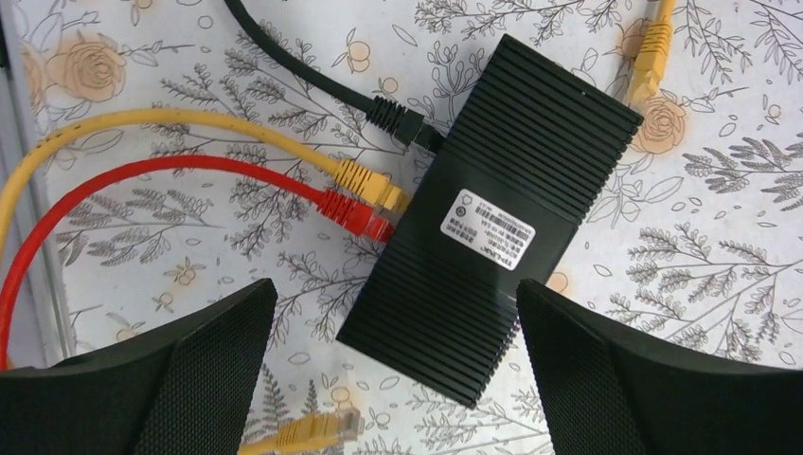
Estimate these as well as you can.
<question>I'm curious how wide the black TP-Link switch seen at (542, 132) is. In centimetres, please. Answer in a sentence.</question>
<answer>The black TP-Link switch seen at (542, 132) is roughly 6.5 centimetres across.</answer>
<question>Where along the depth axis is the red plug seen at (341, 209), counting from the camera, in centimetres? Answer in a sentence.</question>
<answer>Looking through the camera, the red plug seen at (341, 209) is about 16.9 centimetres away.</answer>
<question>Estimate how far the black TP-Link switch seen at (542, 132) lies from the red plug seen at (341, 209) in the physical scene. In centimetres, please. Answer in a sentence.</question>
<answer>In the real scene, the red plug seen at (341, 209) and the black TP-Link switch seen at (542, 132) are separated by 8.7 centimetres, point to point.</answer>
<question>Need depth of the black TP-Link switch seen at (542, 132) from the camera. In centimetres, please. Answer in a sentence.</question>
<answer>The distance between the lens and the black TP-Link switch seen at (542, 132) is 16.2 centimetres.</answer>
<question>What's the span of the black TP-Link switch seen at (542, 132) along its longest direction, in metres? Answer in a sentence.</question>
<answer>Lengthwise, the black TP-Link switch seen at (542, 132) comes in at around 0.137 metres.</answer>
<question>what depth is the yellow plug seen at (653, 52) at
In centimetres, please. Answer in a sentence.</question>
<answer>The yellow plug seen at (653, 52) sits 17.6 centimetres from the camera.</answer>
